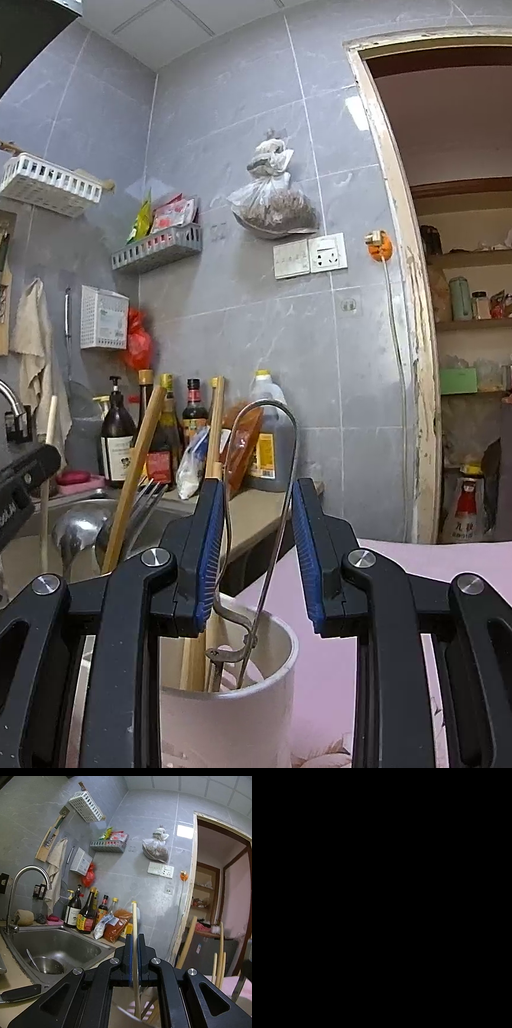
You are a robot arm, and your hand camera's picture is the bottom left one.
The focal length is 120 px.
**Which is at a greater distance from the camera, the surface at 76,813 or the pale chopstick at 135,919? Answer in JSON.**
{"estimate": "surface at 76,813"}

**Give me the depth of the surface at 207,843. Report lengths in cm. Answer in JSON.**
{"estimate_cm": 148.3}

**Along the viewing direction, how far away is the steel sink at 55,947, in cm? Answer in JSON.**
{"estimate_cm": 51.6}

